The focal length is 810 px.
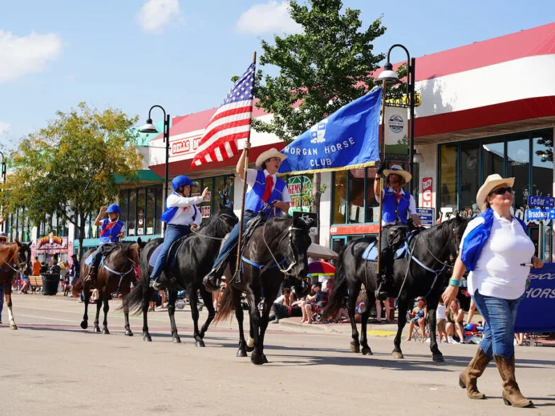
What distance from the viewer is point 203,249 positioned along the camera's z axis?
1340cm

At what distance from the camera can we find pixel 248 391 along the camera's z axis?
8.30 m

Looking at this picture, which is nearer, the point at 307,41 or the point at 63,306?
the point at 307,41

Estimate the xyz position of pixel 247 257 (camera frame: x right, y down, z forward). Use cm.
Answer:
(-42, 70, 1141)

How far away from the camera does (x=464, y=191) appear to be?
28548 millimetres

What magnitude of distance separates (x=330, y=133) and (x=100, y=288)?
651cm

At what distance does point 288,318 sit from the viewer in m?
24.3

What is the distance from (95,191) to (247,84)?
27.5 m

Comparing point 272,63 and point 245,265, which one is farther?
point 272,63

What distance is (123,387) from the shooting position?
843 cm

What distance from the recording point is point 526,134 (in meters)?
26.8

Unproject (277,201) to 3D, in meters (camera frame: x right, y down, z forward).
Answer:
(0.01, -0.10, 11.76)

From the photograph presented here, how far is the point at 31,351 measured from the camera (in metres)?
12.1

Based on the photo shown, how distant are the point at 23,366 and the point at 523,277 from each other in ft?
20.4

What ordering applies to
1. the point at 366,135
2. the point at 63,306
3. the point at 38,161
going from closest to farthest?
the point at 366,135 < the point at 63,306 < the point at 38,161

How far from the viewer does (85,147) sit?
128 ft

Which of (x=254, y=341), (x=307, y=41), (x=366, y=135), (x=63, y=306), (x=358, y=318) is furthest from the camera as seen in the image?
(x=63, y=306)

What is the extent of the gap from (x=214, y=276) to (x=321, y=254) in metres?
1.67

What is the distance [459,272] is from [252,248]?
4.23 meters

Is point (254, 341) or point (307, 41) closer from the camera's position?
point (254, 341)

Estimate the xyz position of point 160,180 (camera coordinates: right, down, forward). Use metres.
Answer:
(-6.62, -1.57, 45.58)

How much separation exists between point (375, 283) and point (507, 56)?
1522 centimetres

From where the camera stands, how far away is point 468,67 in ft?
87.5
